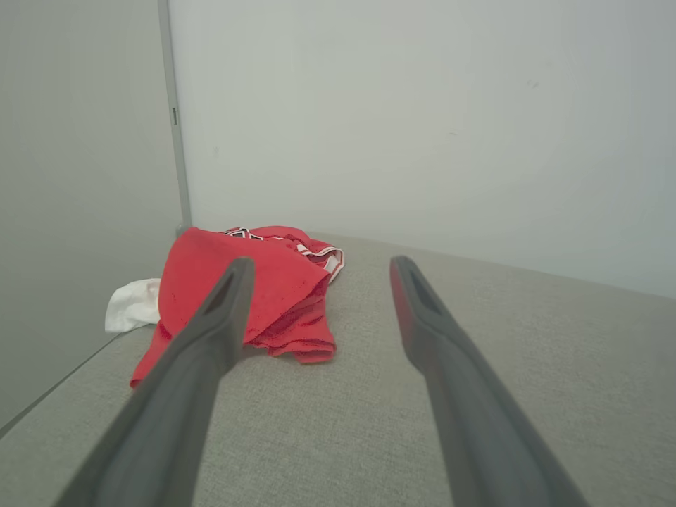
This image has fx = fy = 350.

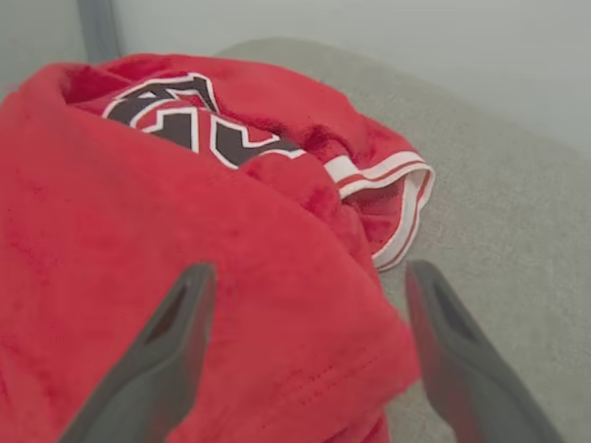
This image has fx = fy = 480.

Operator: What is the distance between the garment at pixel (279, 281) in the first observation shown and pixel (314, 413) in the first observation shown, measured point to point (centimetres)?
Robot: 11.8 centimetres
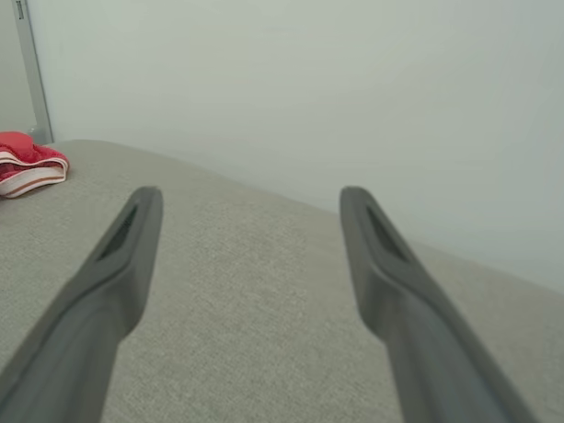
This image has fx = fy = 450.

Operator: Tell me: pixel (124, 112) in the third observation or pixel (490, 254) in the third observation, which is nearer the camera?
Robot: Pixel (490, 254) in the third observation
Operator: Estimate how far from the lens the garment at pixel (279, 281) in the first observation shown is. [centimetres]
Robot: 32.1 centimetres
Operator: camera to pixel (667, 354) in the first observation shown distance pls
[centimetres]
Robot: 32.9 centimetres
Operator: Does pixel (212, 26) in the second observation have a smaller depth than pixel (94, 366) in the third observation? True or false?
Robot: False
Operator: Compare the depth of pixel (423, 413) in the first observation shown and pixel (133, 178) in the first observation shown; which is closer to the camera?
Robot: Pixel (423, 413) in the first observation shown
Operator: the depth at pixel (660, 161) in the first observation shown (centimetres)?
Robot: 52.7 centimetres
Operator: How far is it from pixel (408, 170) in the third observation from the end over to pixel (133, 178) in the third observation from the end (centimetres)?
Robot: 55.3 centimetres
